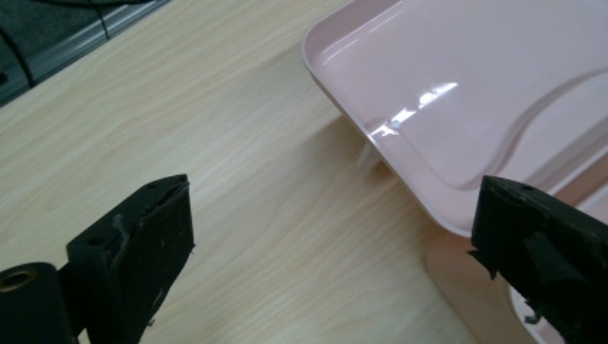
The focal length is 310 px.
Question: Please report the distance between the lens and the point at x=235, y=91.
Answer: 0.294 m

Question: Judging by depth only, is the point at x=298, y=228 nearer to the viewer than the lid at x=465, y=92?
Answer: Nope

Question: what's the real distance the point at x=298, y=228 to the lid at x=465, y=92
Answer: 0.164 m

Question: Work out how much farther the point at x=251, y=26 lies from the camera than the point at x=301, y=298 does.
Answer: 0.042 m

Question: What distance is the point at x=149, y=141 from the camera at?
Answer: 0.288 m

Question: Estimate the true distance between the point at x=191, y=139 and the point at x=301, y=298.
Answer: 0.173 m

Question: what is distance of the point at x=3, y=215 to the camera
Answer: 0.282 m

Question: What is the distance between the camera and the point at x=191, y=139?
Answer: 0.287 m

